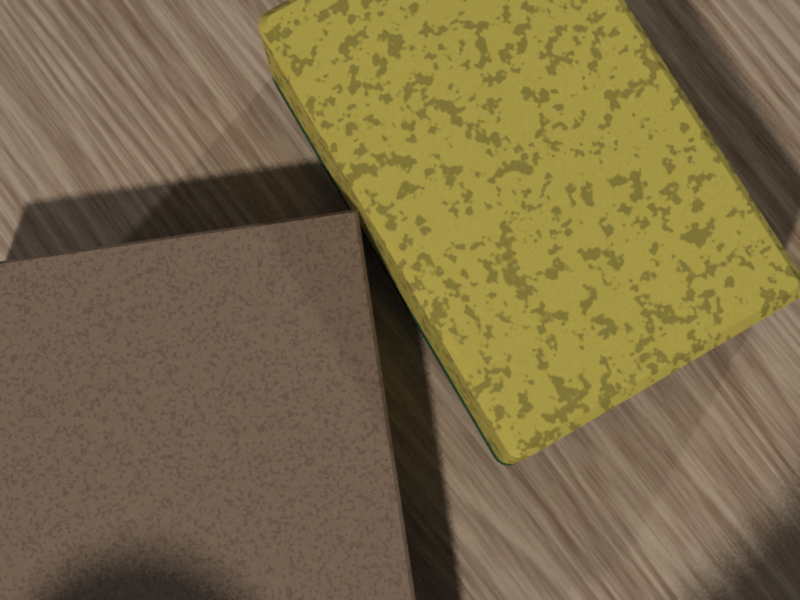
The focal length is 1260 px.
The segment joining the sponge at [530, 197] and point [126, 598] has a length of 0.12 m.
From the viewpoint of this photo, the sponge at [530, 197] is 0.26 m away.
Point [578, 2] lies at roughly 0.27 m from the camera.
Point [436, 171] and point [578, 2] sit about 0.05 m from each other.
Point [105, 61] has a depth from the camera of 0.31 m.
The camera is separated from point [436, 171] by 0.27 m.
